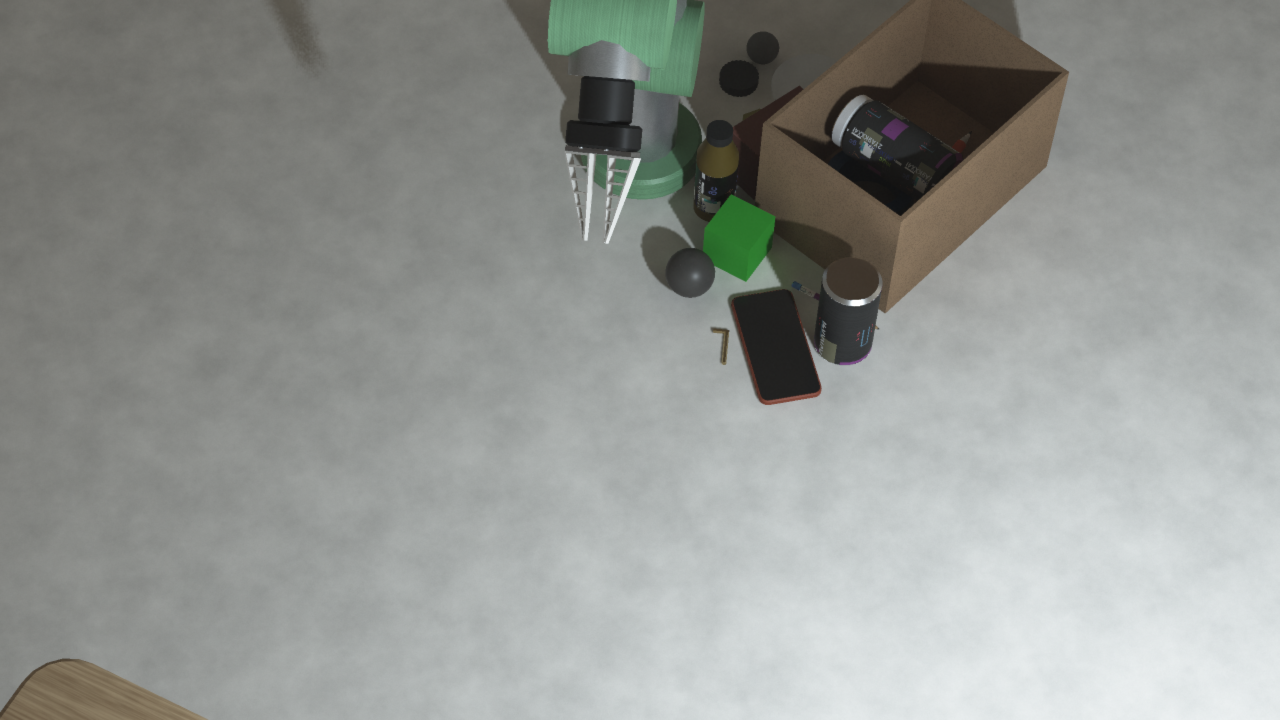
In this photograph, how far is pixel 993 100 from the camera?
3.176 metres

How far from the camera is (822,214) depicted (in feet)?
9.922

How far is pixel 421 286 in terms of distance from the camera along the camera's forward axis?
306.4cm

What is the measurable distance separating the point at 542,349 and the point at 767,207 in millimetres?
315

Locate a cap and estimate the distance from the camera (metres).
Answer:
(739, 78), 3.239 metres

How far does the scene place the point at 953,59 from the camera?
3182mm

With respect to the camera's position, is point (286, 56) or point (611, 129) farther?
point (286, 56)

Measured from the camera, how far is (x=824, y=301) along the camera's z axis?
294.3 cm

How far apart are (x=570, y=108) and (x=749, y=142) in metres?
0.251

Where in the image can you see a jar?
(893, 146)

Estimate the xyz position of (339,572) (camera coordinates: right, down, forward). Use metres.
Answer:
(-0.318, 0.225, 2.845)

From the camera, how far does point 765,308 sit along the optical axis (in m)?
3.049

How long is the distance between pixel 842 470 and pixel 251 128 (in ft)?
2.719

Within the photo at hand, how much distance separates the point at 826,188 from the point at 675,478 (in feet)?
1.202

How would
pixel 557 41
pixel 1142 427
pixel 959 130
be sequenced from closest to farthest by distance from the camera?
pixel 557 41, pixel 1142 427, pixel 959 130

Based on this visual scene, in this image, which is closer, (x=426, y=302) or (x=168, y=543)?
(x=168, y=543)

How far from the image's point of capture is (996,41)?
3102 millimetres

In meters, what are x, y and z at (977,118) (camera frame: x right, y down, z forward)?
(0.405, -0.289, 3.220)

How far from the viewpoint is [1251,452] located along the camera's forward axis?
9.728ft
